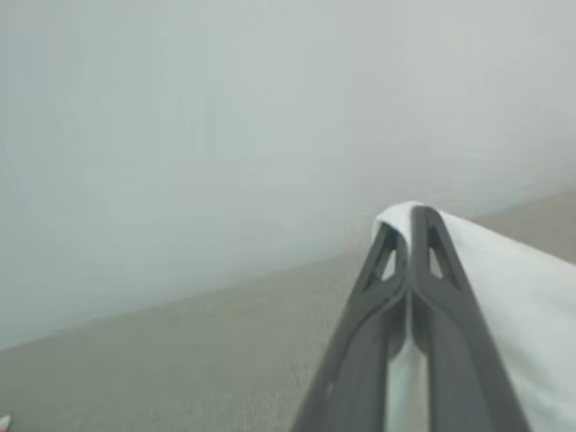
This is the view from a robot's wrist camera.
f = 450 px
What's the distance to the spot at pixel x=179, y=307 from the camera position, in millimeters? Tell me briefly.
The spot at pixel x=179, y=307 has a depth from the camera of 421 mm.
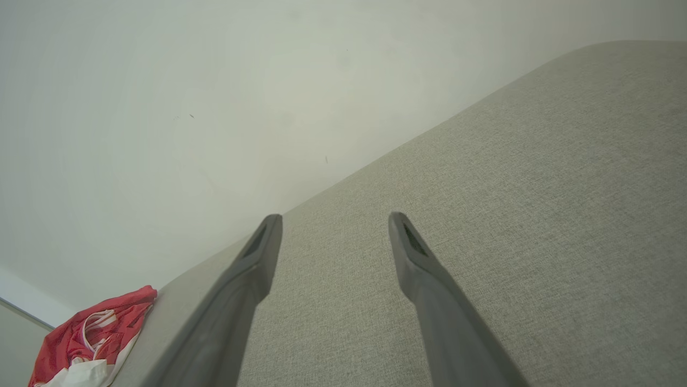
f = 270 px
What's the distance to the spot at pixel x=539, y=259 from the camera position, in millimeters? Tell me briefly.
The spot at pixel x=539, y=259 has a depth from the camera of 171 mm.
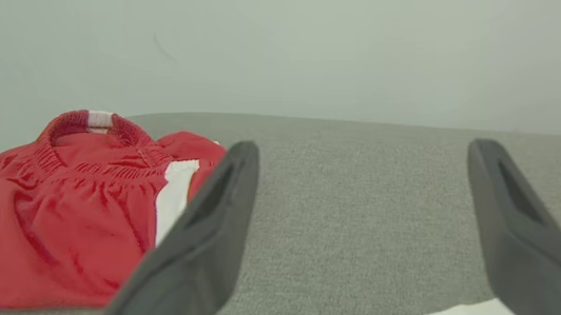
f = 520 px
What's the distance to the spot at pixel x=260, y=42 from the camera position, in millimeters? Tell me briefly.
The spot at pixel x=260, y=42 has a depth from the camera of 635 mm.
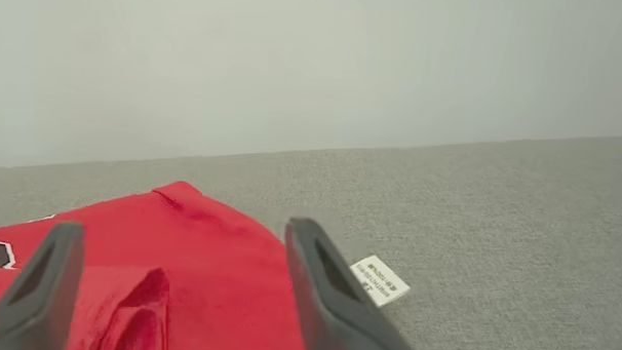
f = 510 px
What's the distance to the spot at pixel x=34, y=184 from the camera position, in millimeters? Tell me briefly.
The spot at pixel x=34, y=184 has a depth from the camera of 397 mm.
